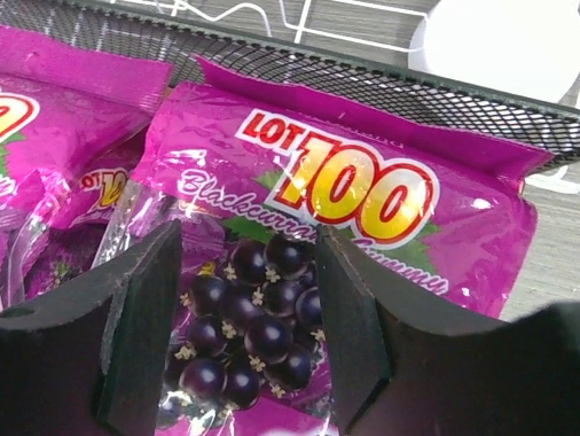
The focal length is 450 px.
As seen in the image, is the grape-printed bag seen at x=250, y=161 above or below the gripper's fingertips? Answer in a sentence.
In the image, the grape-printed bag seen at x=250, y=161 is above the gripper's fingertips.
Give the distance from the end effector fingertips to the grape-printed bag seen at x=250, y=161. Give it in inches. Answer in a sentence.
The fingertips are 0.9 inches from the grape-printed bag seen at x=250, y=161.
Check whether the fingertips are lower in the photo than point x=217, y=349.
No.
